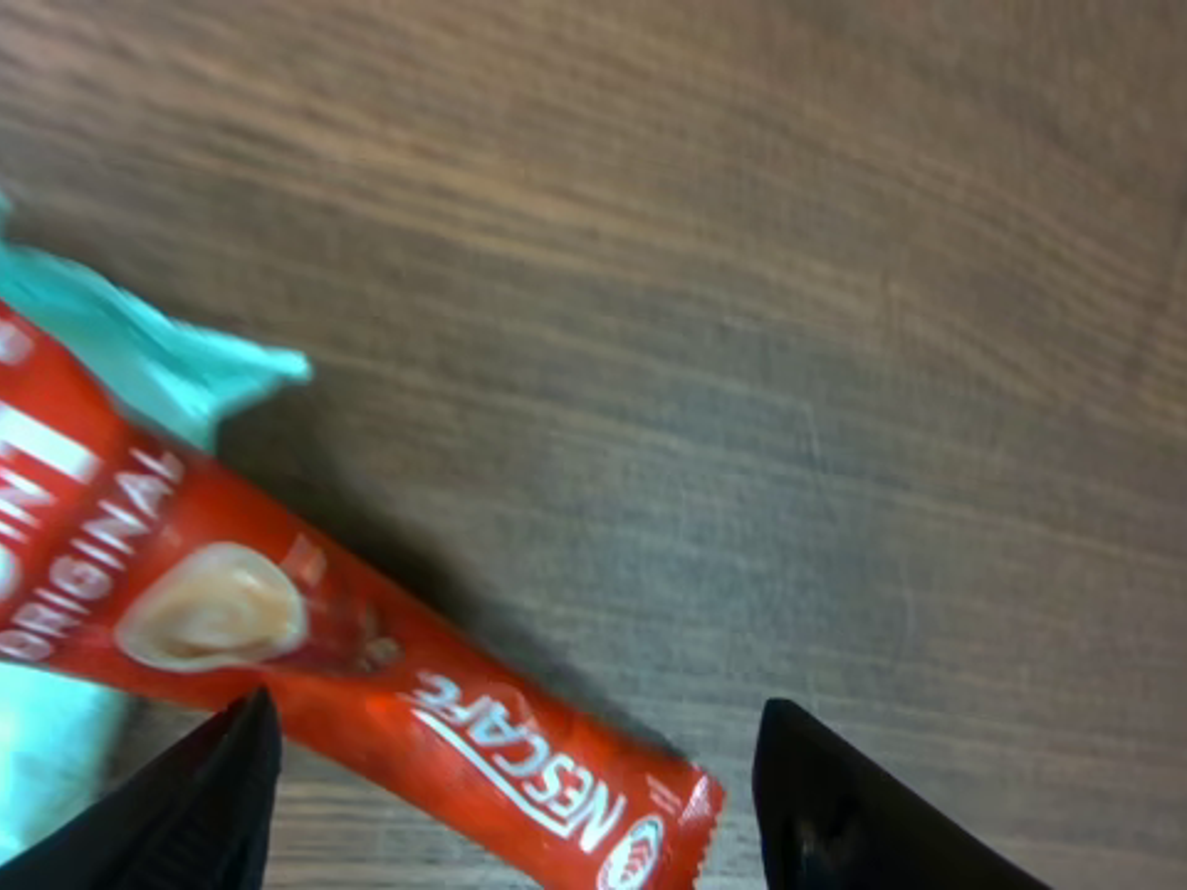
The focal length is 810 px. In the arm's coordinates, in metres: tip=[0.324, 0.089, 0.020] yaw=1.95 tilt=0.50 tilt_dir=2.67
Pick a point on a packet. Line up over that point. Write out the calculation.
Packet: at (6, 527)
Where the gripper would land: (469, 682)
Error right in the image ≈ -0.050 m
Error up in the image ≈ 0.029 m
Image right, in the arm's axes = (cos(yaw), sin(yaw)) = (cos(1.95), sin(1.95)) = (-0.370, 0.929)
Image up, in the arm's axes = (-sin(yaw), cos(yaw)) = (-0.929, -0.370)
Move = error right × image right + error up × image up = -0.050 × (-0.370, 0.929) + 0.029 × (-0.929, -0.370) = (-0.008, -0.057) m
Target = tip + move = (0.324, 0.089) + (-0.008, -0.057) = (0.316, 0.032) m
Length of the move = √((-0.008)² + (-0.057)²) = 0.058 m
Lined up to begin with (within 0.02 m)? 0.058 ≥ 0.02, so no
